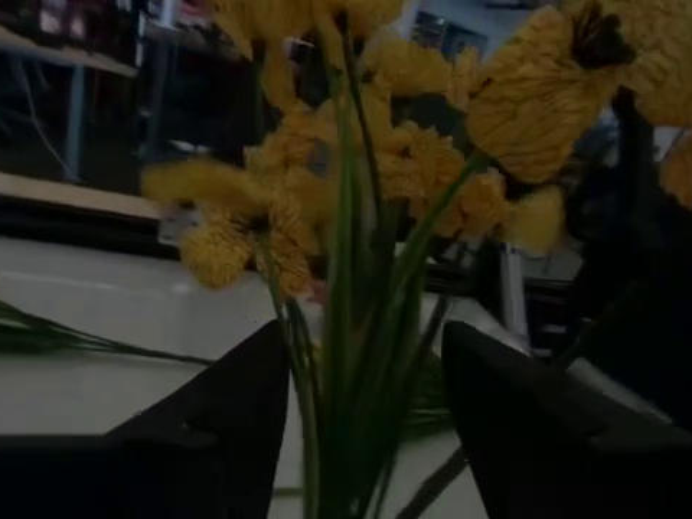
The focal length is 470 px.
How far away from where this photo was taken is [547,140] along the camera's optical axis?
0.353ft

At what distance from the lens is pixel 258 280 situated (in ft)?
1.826

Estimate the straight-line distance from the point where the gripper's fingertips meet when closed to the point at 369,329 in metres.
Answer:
0.005

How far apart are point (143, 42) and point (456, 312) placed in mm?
2298

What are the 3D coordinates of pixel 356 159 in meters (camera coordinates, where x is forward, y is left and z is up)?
(0.111, -0.002, 0.024)

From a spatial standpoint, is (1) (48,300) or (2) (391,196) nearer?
(2) (391,196)

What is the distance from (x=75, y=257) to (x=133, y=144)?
235.7 cm

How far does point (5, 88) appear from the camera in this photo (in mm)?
2702

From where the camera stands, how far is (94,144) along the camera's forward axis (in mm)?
2549

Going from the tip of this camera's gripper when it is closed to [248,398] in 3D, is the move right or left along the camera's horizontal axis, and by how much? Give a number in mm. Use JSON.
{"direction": "left", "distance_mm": 21}

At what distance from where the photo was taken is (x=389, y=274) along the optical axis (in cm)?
11.4

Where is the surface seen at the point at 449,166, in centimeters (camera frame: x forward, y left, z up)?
(11.2, -2.4, 2.2)

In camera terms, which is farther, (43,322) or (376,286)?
(43,322)

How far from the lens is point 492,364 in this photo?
0.269 feet

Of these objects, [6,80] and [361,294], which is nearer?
[361,294]

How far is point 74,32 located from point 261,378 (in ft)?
9.436

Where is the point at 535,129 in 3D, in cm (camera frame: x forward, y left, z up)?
(10.7, -4.3, 3.0)

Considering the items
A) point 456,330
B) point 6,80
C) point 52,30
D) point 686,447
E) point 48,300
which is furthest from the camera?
point 6,80

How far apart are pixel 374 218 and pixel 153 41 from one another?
2573mm

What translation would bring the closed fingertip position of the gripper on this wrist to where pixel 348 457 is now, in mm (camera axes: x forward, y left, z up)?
(5, 6, -29)

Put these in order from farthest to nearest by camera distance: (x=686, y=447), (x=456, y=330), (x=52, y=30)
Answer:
(x=52, y=30)
(x=456, y=330)
(x=686, y=447)

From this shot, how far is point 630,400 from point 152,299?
245.6 centimetres

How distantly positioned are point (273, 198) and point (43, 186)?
618 mm

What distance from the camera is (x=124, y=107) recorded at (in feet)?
8.194

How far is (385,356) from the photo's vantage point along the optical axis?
0.115 meters

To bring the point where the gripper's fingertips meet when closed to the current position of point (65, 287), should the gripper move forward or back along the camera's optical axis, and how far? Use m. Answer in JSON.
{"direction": "forward", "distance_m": 0.322}

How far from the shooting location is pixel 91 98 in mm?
2482
